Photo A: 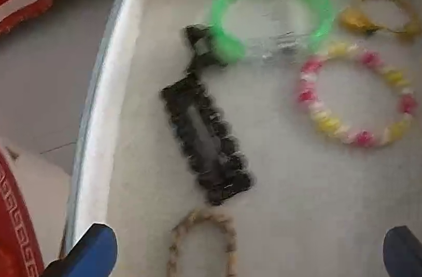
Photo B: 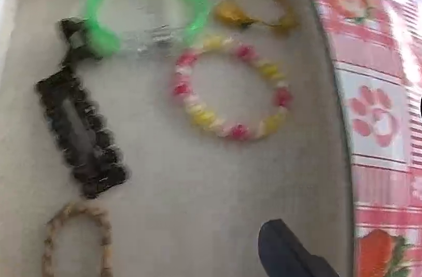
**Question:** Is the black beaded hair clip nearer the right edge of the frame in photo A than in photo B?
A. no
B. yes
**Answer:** B. yes

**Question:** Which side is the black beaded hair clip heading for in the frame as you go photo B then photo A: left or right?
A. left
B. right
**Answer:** B. right

